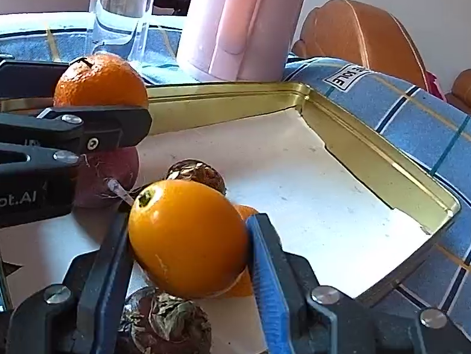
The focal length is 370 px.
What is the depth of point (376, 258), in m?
0.220
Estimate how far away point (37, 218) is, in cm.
9.8
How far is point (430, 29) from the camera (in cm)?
207.5
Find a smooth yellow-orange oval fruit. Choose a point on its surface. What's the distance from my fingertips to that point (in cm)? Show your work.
Where the fingertips would meet: at (190, 230), depth ≈ 12.9 cm
Smooth yellow-orange oval fruit: at (187, 236), depth ≈ 9.6 cm
Forward = object depth - fingertip depth = 9.6 - 12.9 = -3.3 cm
Right of the fingertips ≈ -0.1 cm
Down from the fingertips ≈ -0.7 cm
Distance = √(forward² + right² + down²) = √((-3.3)² + (-0.1)² + (-0.7)²) = 3.4 cm
